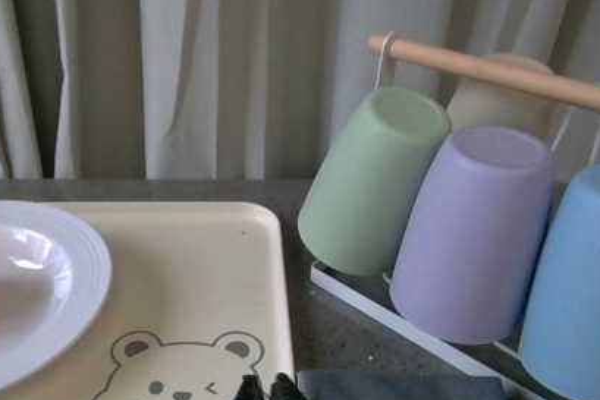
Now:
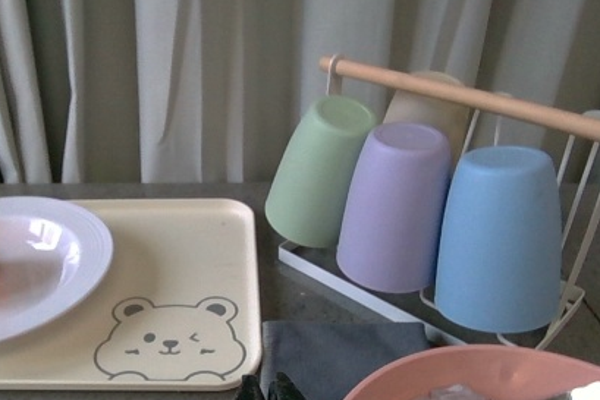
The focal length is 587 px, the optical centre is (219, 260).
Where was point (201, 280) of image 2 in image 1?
[218, 308]
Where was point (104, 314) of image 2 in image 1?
[101, 354]
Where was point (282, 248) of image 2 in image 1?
[315, 267]
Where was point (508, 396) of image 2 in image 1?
out of view
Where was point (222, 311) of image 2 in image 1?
[244, 351]
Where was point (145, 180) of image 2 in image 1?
[151, 176]
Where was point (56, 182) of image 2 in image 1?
[47, 177]
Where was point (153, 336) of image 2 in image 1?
[160, 385]
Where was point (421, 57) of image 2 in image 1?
[483, 35]
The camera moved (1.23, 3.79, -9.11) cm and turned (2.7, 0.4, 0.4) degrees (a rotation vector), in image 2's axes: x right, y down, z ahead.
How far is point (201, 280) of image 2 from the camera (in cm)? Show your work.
Match in image 1: (218, 308)
Lens distortion: small
Corrected for the turn = (218, 308) rotated by (-2.7, -0.4, -0.4) degrees = (214, 336)
Shift in y = 336 - 280 = 56 px
Pixels from centre = 336 - 260 = 76 px
Depth = (focal length * move down - pixels from centre * move ahead) / shift = (587 * 3.79 - 76 * (-9.11)) / 56 = (2224.73 - (-692.36)) / 56 = 2917.09 / 56 = 52.1 cm
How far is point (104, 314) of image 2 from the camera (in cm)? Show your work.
Match in image 1: (101, 354)
Lens distortion: small
Corrected for the turn = (101, 354) rotated by (-2.7, -0.4, -0.4) degrees = (96, 384)
Shift in y = 384 - 314 = 70 px
Pixels from centre = 384 - 260 = 124 px
Depth = (focal length * move down - pixels from centre * move ahead) / shift = (587 * 3.79 - 124 * (-9.11)) / 70 = (2224.73 - (-1129.64)) / 70 = 3354.37 / 70 = 47.9 cm
